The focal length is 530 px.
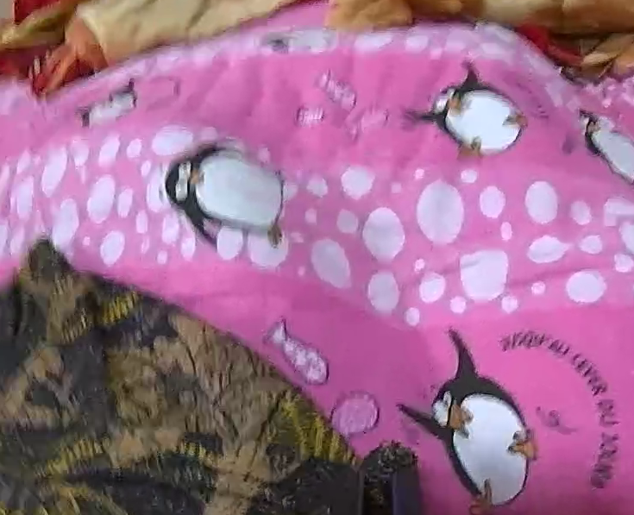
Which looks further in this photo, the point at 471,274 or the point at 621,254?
the point at 471,274

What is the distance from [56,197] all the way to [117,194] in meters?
0.045

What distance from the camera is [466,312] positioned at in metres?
0.172

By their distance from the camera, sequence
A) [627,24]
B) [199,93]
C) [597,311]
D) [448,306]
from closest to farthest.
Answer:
[597,311]
[448,306]
[199,93]
[627,24]

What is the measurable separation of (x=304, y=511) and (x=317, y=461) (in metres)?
0.015

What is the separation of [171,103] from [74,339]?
0.403ft

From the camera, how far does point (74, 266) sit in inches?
8.23

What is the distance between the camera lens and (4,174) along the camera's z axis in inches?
10.54

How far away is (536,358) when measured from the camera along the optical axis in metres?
0.144

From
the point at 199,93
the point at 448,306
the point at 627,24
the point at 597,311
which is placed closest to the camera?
the point at 597,311

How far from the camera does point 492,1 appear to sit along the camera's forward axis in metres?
0.334

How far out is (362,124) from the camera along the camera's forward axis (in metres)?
0.229

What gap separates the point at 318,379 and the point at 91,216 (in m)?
0.128

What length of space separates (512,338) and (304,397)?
0.217 feet

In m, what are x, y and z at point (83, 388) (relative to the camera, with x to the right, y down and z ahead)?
(-0.081, 0.041, 0.165)

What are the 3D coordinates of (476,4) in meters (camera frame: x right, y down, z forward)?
(0.098, -0.170, 0.310)

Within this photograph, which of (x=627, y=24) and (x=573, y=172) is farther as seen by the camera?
(x=627, y=24)

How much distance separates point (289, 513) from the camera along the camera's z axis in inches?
4.90

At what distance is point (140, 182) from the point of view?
213 millimetres

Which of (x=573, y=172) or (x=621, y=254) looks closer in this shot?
(x=621, y=254)

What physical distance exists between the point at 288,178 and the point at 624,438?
0.155 m

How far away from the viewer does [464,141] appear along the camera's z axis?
207 mm

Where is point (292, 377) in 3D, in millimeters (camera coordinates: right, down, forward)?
(-8, 37, 161)
